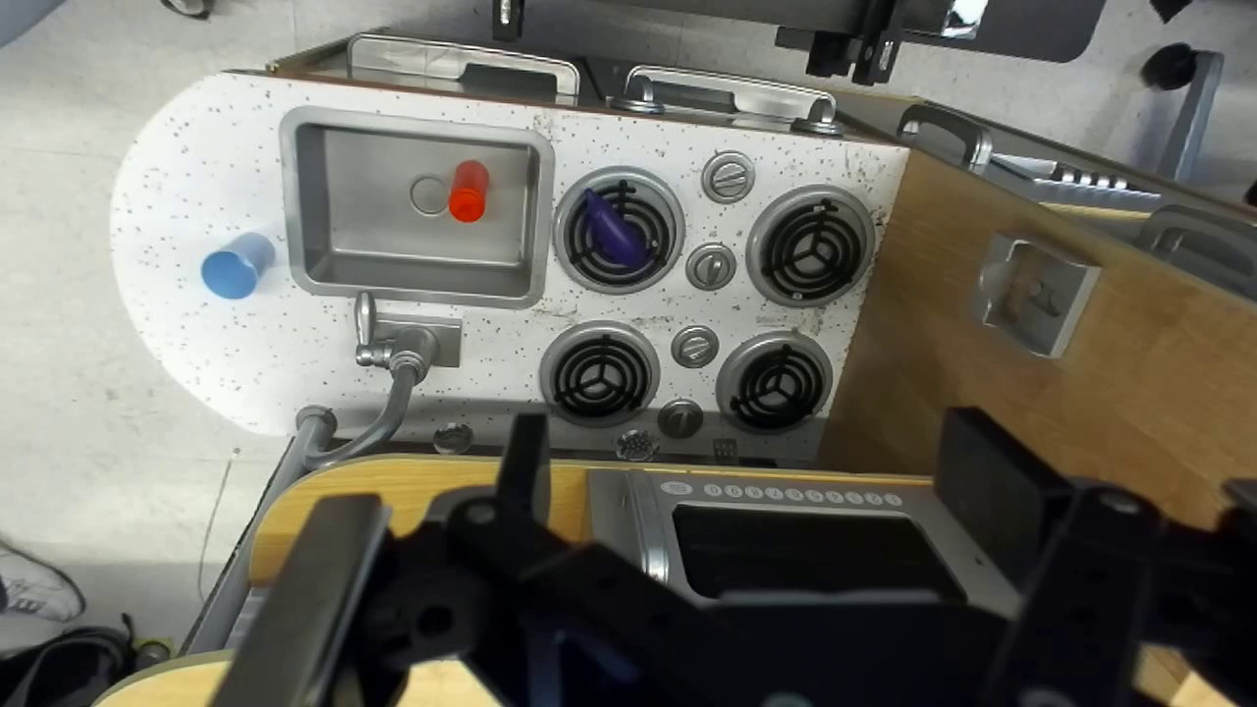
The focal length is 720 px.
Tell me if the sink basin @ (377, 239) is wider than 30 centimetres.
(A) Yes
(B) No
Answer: B
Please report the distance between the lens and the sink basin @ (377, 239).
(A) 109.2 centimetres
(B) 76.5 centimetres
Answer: B
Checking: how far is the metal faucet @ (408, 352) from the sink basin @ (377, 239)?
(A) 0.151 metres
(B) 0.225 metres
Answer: A
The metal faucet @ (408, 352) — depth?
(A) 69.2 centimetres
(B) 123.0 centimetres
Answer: A
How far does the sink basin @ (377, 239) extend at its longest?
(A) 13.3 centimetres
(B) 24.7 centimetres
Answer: B
